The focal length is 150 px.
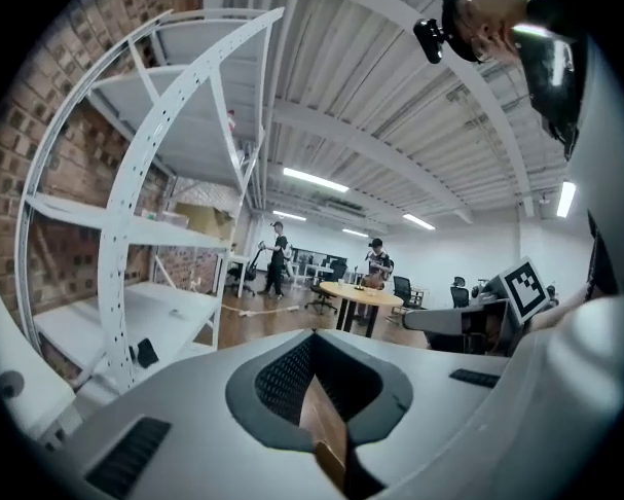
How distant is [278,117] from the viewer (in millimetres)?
1607

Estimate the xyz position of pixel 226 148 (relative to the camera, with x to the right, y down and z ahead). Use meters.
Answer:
(-0.360, -0.422, 0.536)

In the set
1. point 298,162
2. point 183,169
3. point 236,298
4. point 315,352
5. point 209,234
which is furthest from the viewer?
point 298,162

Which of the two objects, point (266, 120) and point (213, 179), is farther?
point (266, 120)

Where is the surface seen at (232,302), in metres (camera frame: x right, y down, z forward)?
(-1.359, 0.910, 2.443)

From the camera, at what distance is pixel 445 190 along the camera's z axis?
8.298 ft

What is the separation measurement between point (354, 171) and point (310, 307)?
117.76 inches

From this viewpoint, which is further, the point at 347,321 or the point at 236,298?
the point at 236,298

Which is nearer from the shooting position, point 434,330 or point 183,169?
point 434,330

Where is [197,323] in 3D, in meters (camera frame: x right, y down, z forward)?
(-0.545, 0.351, 0.610)

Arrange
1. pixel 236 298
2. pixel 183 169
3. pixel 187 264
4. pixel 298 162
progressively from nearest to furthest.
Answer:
pixel 183 169 → pixel 187 264 → pixel 236 298 → pixel 298 162

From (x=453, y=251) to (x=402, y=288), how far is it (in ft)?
7.739

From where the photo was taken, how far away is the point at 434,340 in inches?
5.94

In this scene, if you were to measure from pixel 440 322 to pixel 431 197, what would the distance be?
4167 millimetres

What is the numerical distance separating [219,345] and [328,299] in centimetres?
247.6

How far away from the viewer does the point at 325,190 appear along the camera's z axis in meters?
3.883

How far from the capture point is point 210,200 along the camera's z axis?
6.024 feet

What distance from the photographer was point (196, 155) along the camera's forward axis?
625 mm

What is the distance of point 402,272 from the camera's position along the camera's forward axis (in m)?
4.895

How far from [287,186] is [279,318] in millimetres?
3467

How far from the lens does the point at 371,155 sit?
200.9cm

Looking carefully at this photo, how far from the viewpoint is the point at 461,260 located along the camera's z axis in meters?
3.279

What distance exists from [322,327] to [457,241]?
4431mm
